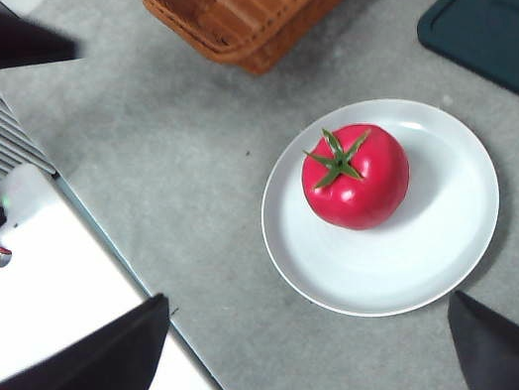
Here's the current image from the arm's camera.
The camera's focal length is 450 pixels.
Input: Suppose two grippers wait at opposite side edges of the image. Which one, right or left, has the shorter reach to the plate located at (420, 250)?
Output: Right
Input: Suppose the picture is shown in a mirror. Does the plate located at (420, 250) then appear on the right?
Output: No
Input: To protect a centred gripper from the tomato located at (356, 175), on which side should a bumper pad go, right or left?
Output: Right
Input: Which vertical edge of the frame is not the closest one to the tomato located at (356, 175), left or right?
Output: Left
